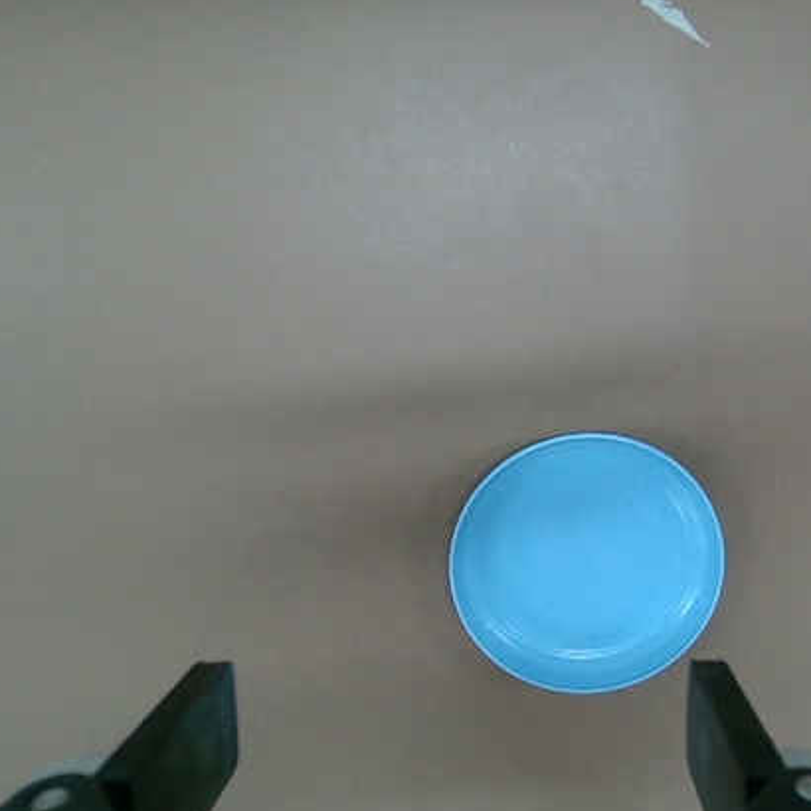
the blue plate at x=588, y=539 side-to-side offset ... 7 cm to the right
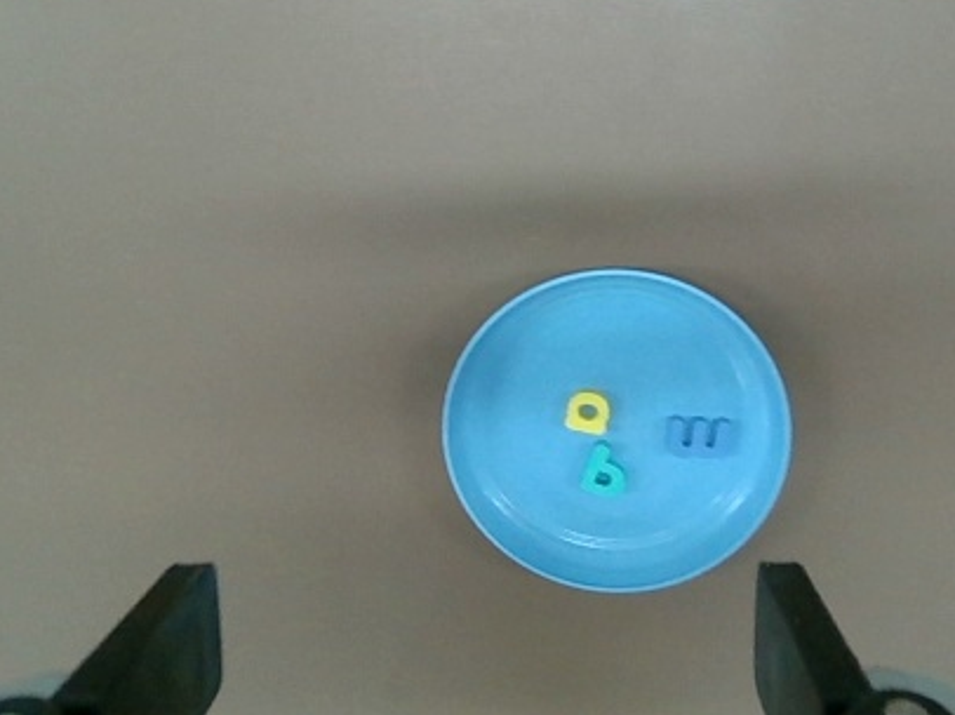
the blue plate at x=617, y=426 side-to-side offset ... 5 cm to the right
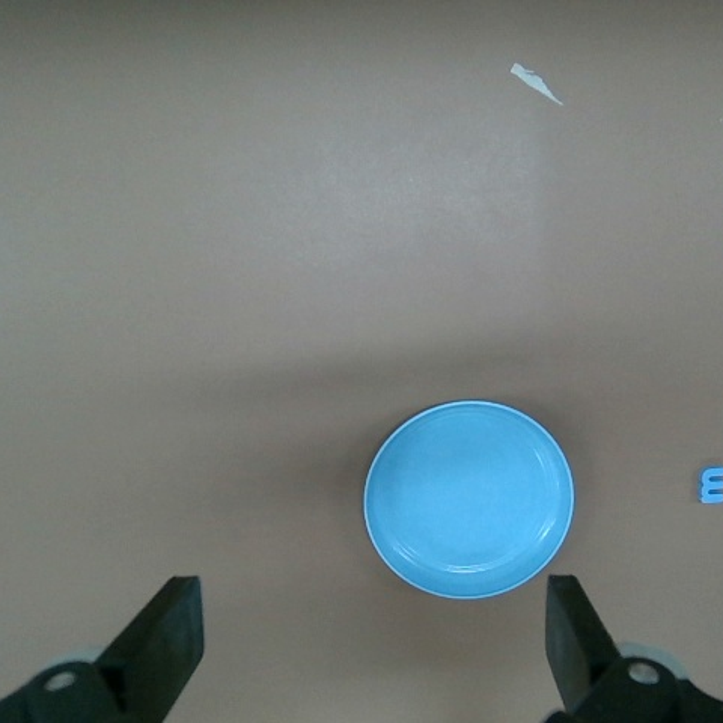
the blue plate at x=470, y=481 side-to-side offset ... 7 cm to the right
